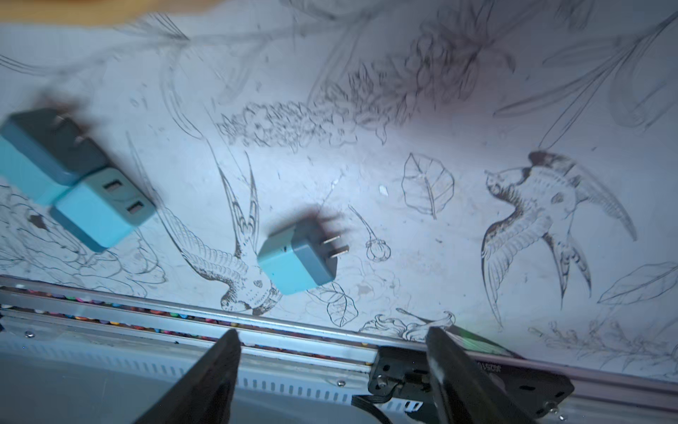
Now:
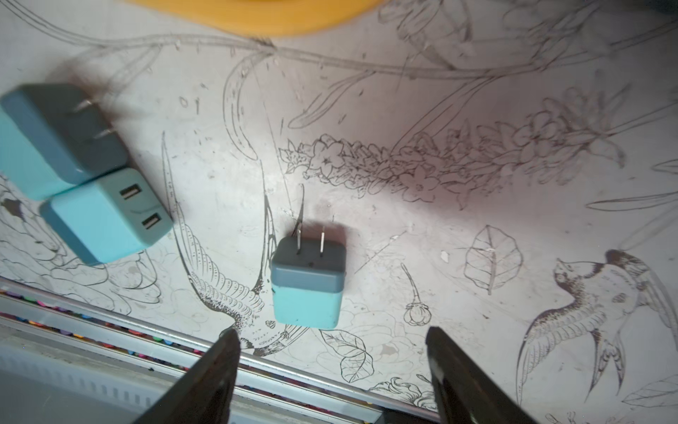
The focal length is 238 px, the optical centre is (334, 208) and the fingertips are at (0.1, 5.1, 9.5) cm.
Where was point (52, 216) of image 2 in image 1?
[59, 216]
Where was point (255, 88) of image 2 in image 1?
[183, 77]
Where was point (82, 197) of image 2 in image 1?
[76, 195]
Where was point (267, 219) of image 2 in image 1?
[227, 189]
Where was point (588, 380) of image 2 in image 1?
[556, 286]
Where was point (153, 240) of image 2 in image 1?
[139, 221]
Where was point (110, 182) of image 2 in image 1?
[94, 179]
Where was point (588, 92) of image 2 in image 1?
[458, 6]
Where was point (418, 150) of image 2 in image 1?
[329, 98]
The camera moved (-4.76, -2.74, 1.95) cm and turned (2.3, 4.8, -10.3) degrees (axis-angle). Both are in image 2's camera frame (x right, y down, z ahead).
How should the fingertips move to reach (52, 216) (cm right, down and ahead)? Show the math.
Same point in image 1: (59, 216)
Lens distortion: small
With the camera's turn undone = (59, 216) rotated by (-2.3, -4.8, 10.3) degrees = (11, 170)
Parallax in y = 170 - 216 = -46 px
Pixels from centre = 170 - 208 = -38 px
Depth = (focal length * move down - pixels from centre * move ahead) / parallax = (238 * (-2.74) - (-38) * 1.95) / (-46) = (-652.12 - (-74.1)) / (-46) = -578.02 / (-46) = 12.6 cm
Right of the camera = (x - centre x) * depth / focal length = (52 - 334) * 12.6 / 238 = -14.9 cm
Down from the camera = (y - centre y) * depth / focal length = (216 - 208) * 12.6 / 238 = 0.4 cm
Offset = (right, down, depth) - fingertips = (-14.9, 0.4, 12.6) - (0.1, 5.1, 9.5) = (-15.0, -4.7, 3.1) cm
Between the fingers? no
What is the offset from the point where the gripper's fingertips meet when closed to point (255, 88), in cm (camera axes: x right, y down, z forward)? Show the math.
Same point in image 1: (183, 77)
Lens distortion: small
With the camera's turn undone = (183, 77) rotated by (-2.3, -4.8, 10.3) degrees = (184, 55)
Parallax in x = 184 - 255 = -71 px
Pixels from centre = 184 - 334 = -150 px
Depth = (focal length * move right - pixels from centre * move ahead) / parallax = (238 * (-4.76) - (-150) * 1.95) / (-71) = (-1132.88 - (-292.5)) / (-71) = -840.38 / (-71) = 11.8 cm
Right of the camera ≈ -3.9 cm
Down from the camera ≈ -5.5 cm
Offset = (right, down, depth) - fingertips = (-3.9, -5.5, 11.8) - (0.1, 5.1, 9.5) = (-4.0, -10.6, 2.3) cm
Between the fingers? no
